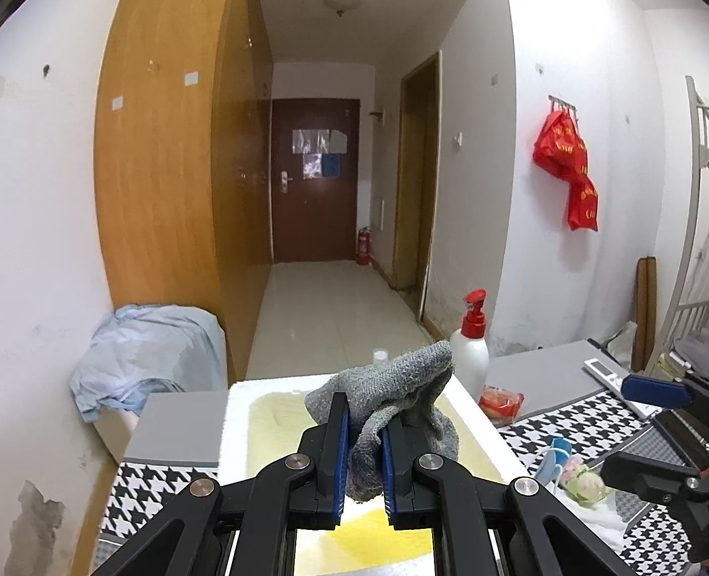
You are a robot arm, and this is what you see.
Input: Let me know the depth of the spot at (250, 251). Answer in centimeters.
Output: 212
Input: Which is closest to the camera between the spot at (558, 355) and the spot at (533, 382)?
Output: spot at (533, 382)
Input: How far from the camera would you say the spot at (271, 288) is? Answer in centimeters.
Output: 298
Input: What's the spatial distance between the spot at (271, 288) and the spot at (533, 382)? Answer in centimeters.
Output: 276
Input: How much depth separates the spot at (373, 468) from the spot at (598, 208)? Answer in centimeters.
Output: 122
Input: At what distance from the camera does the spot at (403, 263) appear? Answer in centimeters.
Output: 289
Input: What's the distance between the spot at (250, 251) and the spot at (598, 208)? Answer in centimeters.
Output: 224
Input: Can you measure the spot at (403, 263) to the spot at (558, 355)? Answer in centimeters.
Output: 237
